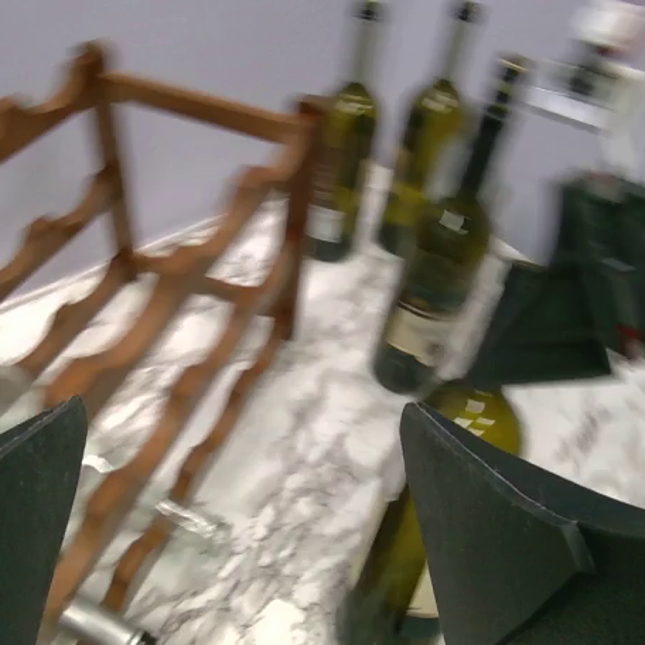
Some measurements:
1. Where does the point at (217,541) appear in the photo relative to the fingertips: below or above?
below
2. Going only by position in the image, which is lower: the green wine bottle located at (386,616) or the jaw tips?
the green wine bottle located at (386,616)
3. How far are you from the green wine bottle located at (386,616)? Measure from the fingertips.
approx. 27.4 centimeters
